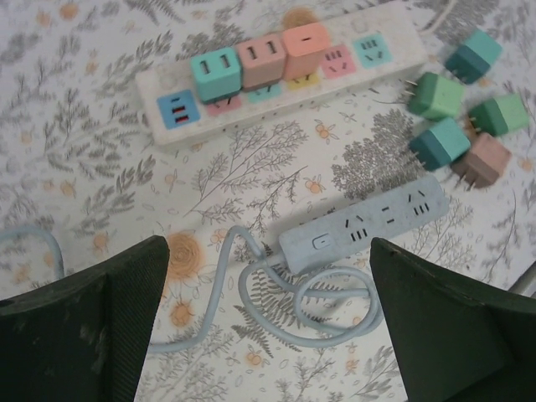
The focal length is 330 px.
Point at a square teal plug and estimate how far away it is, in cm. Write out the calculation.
Pixel: (444, 142)
Edge pixels: (429, 129), (451, 162)
Span in pixels = √((451 − 429)² + (162 − 129)²) = 40 px
Actual span ≈ 4.1 cm
Distance from the camera = focal length × actual span / span in pixels = 330 × 4.1 / 40 = 33.8 cm
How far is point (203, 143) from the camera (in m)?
0.343
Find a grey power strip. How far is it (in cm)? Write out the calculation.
Pixel: (332, 238)
Edge pixels: (285, 256), (443, 194)
Span in pixels = √((443 − 285)² + (256 − 194)²) = 170 px
Actual span ≈ 17.3 cm
Distance from the camera = focal length × actual span / span in pixels = 330 × 17.3 / 170 = 33.6 cm
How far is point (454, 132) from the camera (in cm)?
34.2
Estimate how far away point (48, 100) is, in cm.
33.6
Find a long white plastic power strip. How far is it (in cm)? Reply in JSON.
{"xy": [377, 42], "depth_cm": 34.6}
